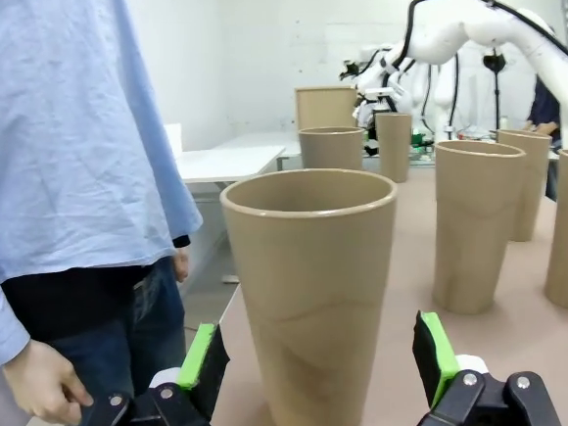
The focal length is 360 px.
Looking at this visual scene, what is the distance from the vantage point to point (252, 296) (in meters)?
0.165

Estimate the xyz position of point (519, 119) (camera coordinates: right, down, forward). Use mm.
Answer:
(2453, -983, 3033)

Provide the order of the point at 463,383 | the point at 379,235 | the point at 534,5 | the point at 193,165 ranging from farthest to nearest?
the point at 534,5 > the point at 193,165 > the point at 379,235 > the point at 463,383

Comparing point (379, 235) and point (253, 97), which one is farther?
point (253, 97)

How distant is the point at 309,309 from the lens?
0.150 meters

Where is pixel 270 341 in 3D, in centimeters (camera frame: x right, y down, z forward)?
(-0.7, 6.4, 16.8)

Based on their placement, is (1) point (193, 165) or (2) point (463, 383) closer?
(2) point (463, 383)

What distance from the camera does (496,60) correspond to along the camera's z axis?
1.702 metres

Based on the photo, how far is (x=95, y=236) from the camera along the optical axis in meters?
0.354

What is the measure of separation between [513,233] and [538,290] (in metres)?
0.151

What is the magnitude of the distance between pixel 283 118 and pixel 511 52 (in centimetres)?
254.6

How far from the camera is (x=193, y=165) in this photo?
4.108ft

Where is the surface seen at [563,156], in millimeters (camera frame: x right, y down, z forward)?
(273, -57, 266)

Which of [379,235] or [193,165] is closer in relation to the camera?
[379,235]

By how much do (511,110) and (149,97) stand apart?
3710mm

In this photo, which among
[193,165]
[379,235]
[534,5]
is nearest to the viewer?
[379,235]

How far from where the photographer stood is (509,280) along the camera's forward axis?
35.2 centimetres

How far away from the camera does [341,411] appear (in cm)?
18.3

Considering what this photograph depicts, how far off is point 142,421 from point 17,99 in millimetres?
353

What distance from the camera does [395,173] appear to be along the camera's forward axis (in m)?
0.807

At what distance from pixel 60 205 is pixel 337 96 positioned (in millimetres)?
2111

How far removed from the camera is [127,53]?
1.397 ft

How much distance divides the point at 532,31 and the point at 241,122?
318.1cm
